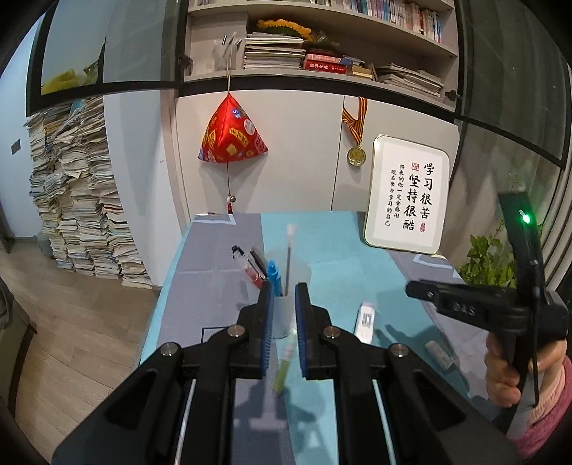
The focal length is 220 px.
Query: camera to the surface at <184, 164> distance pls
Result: 63.4 centimeters
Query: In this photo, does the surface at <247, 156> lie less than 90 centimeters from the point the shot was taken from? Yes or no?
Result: Yes
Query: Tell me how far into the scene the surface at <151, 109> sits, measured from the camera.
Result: 46.2 centimeters
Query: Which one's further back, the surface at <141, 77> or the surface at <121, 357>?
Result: The surface at <121, 357>
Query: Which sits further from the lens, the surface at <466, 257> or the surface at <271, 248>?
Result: The surface at <466, 257>
